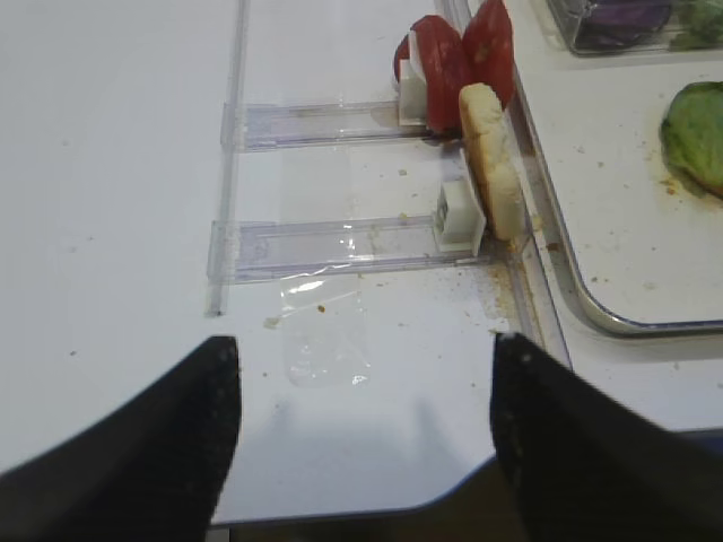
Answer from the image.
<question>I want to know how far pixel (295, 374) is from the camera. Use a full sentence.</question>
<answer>From the viewpoint of this photo, pixel (295, 374) is 0.279 m away.</answer>
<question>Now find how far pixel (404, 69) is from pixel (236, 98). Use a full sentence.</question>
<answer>Measured in 3D, the distance from pixel (236, 98) to pixel (404, 69) is 0.118 m.</answer>
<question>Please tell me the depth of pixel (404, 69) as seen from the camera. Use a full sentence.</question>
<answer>The camera's distance to pixel (404, 69) comes out to 0.326 m.</answer>
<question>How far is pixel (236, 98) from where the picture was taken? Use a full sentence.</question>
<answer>Pixel (236, 98) lies at roughly 0.371 m from the camera.</answer>
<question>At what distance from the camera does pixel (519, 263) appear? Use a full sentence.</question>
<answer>From the look of it, pixel (519, 263) is 0.305 m from the camera.</answer>
